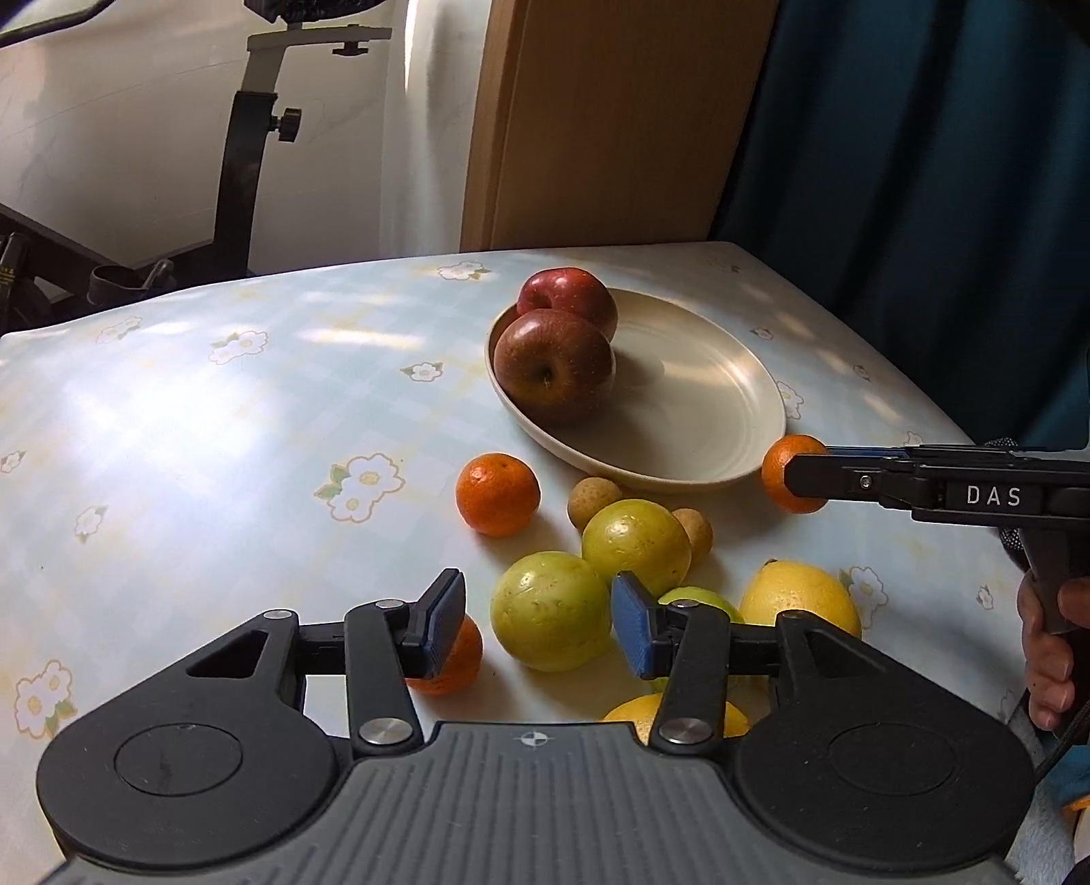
Should the photographer's focus distance for the green-yellow round fruit at (x=550, y=603) be set farther or nearer compared with that for the apple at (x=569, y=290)?
Nearer.
Suppose the green-yellow round fruit at (x=550, y=603) were placed in the apple's spot. Would it appear larger in the camera image than it does now?
No.
If a loop walks image rows from top to bottom, which of the apple or the green-yellow round fruit at (x=550, y=603) does it hit last?
The green-yellow round fruit.
After rotating the image 180 degrees, would the apple be shown lower than the green-yellow round fruit at (x=550, y=603)?
Yes.
